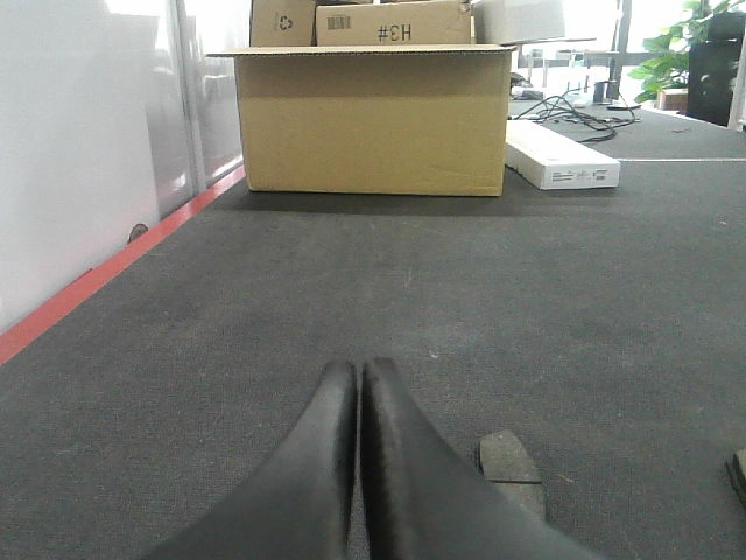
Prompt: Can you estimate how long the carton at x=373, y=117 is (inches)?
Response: 17.4 in

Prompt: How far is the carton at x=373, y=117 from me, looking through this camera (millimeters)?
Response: 948 mm

